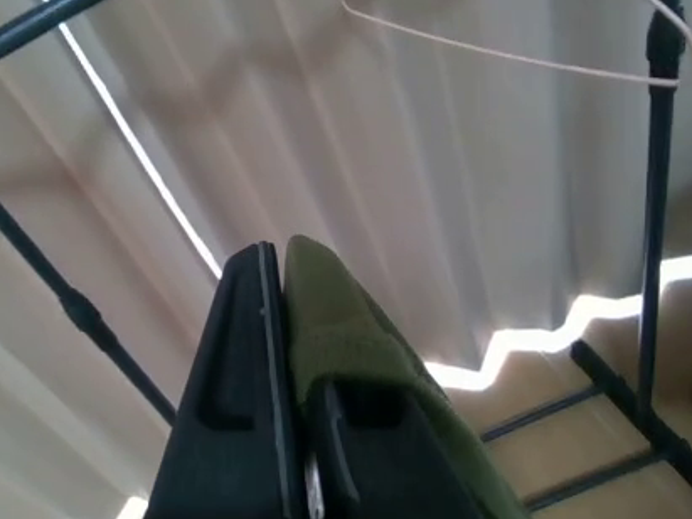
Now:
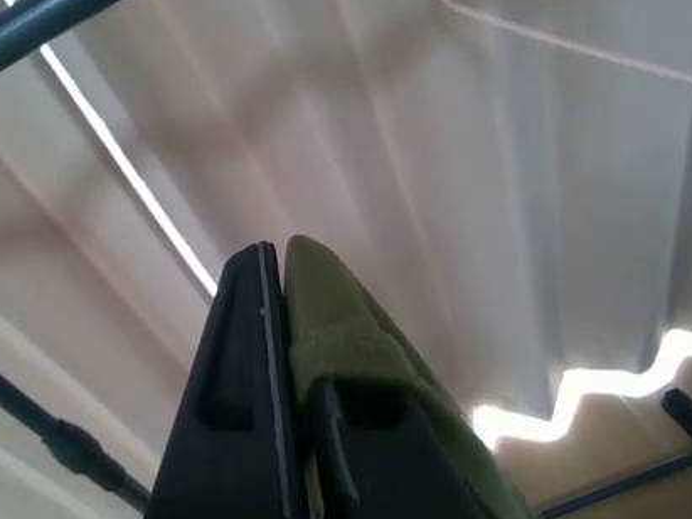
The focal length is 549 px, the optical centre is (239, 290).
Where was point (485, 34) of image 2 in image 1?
[386, 36]
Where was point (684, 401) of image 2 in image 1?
[587, 352]
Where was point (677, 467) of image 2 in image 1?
[581, 403]
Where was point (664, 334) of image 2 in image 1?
[572, 299]
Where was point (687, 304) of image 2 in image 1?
[586, 273]
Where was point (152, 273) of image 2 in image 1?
[142, 216]
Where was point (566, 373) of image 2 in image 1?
[495, 334]
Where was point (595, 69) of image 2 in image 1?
[473, 65]
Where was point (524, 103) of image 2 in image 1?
[422, 89]
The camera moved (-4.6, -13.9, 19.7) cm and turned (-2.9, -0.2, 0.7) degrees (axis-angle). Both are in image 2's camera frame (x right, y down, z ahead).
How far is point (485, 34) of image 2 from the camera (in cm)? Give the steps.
In image 1: (386, 36)
Lens distortion: small
Corrected for the turn = (386, 36) rotated by (2.9, 0.2, -0.7) degrees = (388, -1)
Parallax in x = 388 − 485 = -97 px
Pixels from centre = 388 − 239 = 149 px
Depth = (focal length × move right − pixels from centre × move ahead) / parallax = (549 × (-4.6) − 149 × 19.7) / (-97) = (-2525.4 − 2935.3) / (-97) = -5460.7 / (-97) = 56.3 cm
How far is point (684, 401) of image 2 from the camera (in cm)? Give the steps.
In image 1: (587, 352)
Lens distortion: small
Corrected for the turn = (587, 352) rotated by (2.9, 0.2, -0.7) degrees = (589, 320)
Parallax in x = 589 − 684 = -95 px
Pixels from centre = 589 − 239 = 350 px
Depth = (focal length × move right − pixels from centre × move ahead) / parallax = (549 × (-4.6) − 350 × 19.7) / (-95) = (-2525.4 − 6895) / (-95) = -9420.4 / (-95) = 99.2 cm
